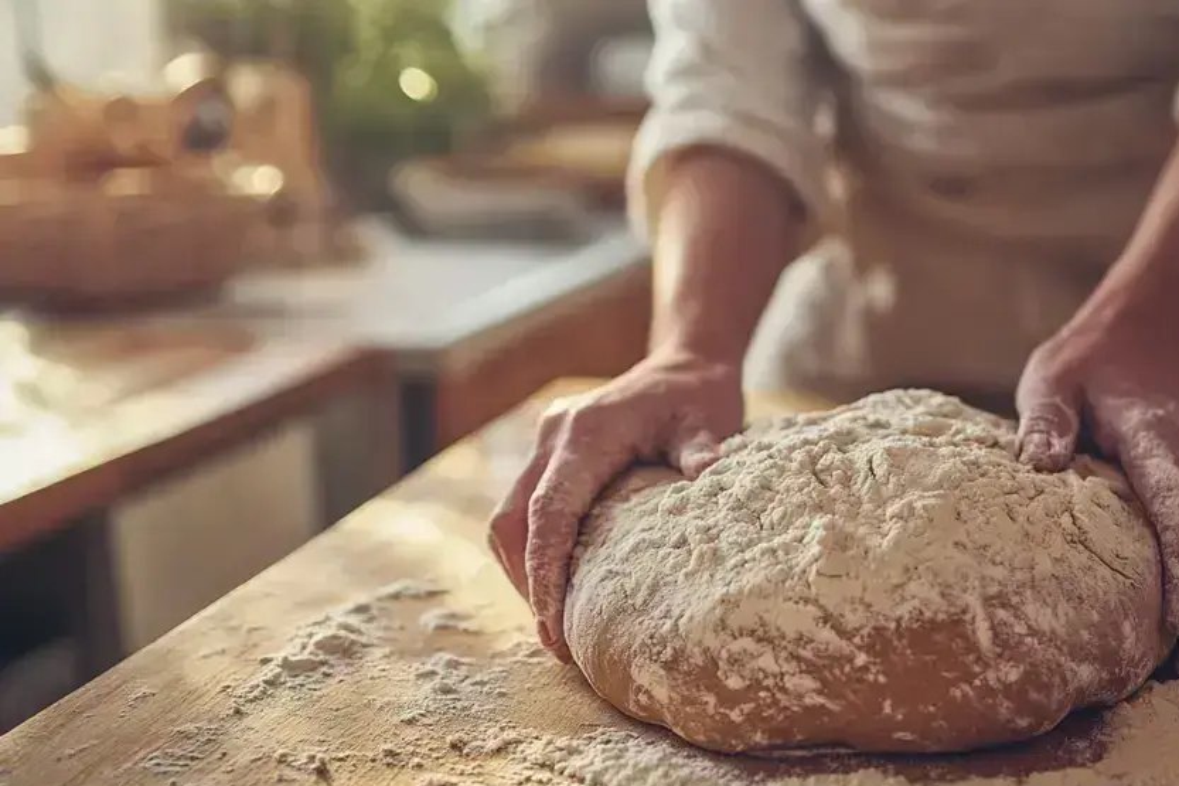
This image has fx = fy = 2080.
<question>The bread dough located at column 866, row 587, length end to end?
A. 56.0 cm
B. 39.6 cm
C. 28.0 cm
D. 19.8 cm</question>
<answer>C.</answer>
<question>Tell me how far into the scene the bread dough located at column 866, row 587 sits, measured from the camera.
A. 214.6 cm
B. 98.1 cm</question>
<answer>B.</answer>
